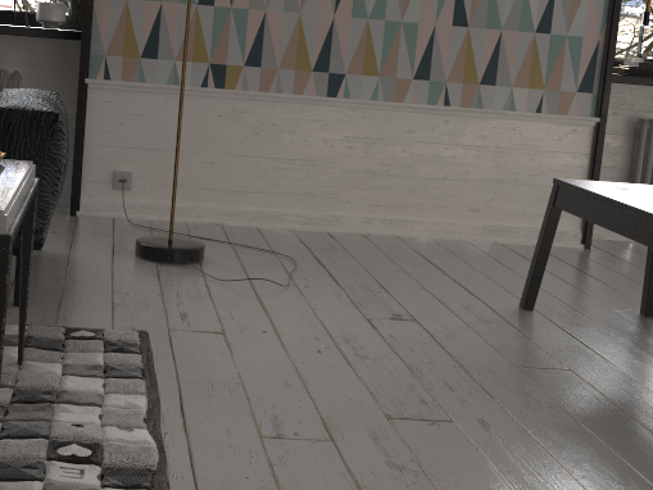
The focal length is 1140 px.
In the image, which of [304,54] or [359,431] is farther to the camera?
[304,54]

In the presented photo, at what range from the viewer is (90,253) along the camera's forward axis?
13.5 feet

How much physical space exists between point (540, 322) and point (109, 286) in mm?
1394

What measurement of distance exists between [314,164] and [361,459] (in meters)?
2.76

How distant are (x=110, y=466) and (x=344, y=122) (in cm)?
307

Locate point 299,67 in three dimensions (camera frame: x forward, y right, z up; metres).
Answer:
(4.93, -0.12, 0.78)

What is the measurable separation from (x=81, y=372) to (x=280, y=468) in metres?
0.64

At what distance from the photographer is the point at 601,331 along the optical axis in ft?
12.2

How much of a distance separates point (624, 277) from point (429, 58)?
124 cm

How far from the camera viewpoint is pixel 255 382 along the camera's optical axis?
2814mm

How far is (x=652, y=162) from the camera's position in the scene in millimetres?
5507

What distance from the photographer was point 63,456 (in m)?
2.15

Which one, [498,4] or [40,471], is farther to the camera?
[498,4]

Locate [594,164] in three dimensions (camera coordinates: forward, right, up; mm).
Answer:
(5236, 1195, 364)

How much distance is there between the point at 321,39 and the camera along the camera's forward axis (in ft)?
16.2

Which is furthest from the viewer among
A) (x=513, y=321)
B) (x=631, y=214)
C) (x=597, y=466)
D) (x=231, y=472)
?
(x=513, y=321)

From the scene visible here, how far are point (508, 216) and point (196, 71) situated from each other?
155cm

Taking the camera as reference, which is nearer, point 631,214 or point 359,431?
point 359,431

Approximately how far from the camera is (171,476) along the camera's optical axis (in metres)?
2.18

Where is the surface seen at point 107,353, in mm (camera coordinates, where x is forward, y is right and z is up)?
(2852, -554, -275)

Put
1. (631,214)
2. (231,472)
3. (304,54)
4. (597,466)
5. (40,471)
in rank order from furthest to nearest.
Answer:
(304,54)
(631,214)
(597,466)
(231,472)
(40,471)

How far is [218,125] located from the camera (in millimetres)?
4915

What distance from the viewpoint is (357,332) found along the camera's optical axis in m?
3.40
